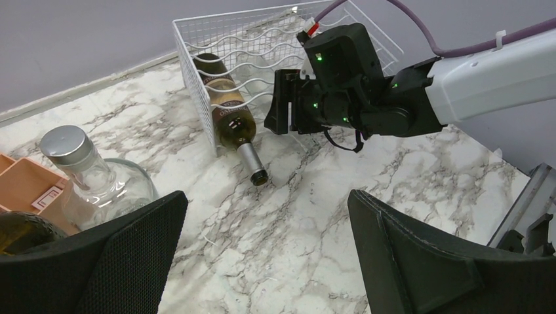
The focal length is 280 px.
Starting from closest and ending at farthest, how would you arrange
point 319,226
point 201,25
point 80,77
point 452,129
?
1. point 319,226
2. point 80,77
3. point 452,129
4. point 201,25

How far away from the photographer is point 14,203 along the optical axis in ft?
1.282

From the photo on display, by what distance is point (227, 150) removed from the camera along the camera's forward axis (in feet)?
1.735

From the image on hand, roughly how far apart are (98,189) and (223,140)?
22.8 centimetres

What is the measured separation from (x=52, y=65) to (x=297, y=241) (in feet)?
1.814

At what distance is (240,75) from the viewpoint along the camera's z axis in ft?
2.128

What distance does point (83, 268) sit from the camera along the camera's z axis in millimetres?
70

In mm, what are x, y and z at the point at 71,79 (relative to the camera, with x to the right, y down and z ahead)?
(-420, -163, 564)

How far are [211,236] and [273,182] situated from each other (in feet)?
0.455

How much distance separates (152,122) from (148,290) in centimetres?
49.6

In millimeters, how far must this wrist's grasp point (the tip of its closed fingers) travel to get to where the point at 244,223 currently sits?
318

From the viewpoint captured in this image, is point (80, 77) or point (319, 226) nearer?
point (319, 226)

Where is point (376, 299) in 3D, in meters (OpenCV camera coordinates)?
(0.038, 0.054, 0.110)

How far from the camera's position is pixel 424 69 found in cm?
29.8

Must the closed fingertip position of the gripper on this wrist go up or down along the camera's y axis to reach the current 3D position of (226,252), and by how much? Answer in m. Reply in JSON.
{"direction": "down", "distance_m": 0.119}

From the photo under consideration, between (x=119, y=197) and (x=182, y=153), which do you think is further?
(x=182, y=153)

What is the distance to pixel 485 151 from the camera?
60.6 cm

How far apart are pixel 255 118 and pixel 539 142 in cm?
59.0

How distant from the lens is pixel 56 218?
1.187 ft

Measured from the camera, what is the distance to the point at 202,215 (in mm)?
451

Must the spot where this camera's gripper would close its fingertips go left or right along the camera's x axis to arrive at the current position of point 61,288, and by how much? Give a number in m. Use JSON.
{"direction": "left", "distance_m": 0.042}

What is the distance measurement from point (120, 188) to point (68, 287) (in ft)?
0.873

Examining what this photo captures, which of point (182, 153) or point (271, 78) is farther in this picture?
point (271, 78)

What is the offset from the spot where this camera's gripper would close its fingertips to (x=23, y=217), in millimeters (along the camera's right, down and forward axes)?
(-199, 27, 76)

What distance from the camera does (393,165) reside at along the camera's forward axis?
0.553 meters

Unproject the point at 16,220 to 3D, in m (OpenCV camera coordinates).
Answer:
(-0.204, 0.047, 0.217)

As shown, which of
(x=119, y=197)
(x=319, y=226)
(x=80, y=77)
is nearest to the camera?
(x=119, y=197)
